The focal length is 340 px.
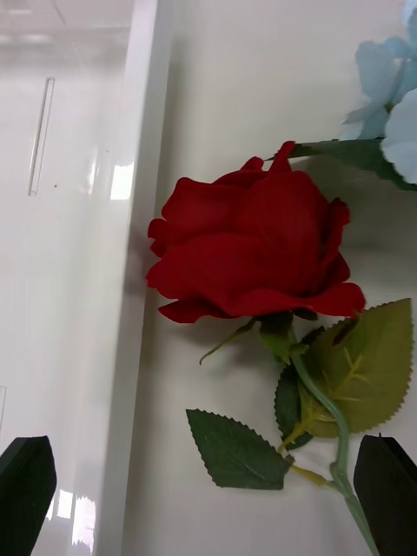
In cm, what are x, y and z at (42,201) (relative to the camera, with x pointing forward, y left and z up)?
(19.4, 9.4, 4.4)

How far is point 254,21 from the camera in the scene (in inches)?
8.25

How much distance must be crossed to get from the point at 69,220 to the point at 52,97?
81 millimetres

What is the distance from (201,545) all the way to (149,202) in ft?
0.566

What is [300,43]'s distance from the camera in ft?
0.669

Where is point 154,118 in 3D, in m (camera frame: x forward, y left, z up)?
(0.179, 0.028, 0.084)

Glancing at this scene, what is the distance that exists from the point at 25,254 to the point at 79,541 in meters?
0.142

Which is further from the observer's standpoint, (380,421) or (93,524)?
(380,421)

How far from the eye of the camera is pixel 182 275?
0.464 ft

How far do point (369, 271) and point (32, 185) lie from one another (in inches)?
7.64

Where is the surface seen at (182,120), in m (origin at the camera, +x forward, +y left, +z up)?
(0.204, 0.015, 0.095)

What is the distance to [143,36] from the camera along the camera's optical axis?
171mm

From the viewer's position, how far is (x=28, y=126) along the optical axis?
202 millimetres

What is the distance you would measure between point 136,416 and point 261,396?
0.066 meters

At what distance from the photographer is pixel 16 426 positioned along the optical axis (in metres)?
0.176

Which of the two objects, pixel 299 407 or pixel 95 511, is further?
pixel 299 407

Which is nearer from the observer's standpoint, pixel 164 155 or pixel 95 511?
pixel 95 511

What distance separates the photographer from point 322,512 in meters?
0.163

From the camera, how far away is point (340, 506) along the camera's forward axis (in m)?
0.162

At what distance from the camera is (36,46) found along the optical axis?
0.218 meters

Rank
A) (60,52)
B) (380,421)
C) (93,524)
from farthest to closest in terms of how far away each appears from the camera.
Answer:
(60,52) → (380,421) → (93,524)

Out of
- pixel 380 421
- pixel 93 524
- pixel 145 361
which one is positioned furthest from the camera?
pixel 145 361

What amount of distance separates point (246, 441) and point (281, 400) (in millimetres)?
27
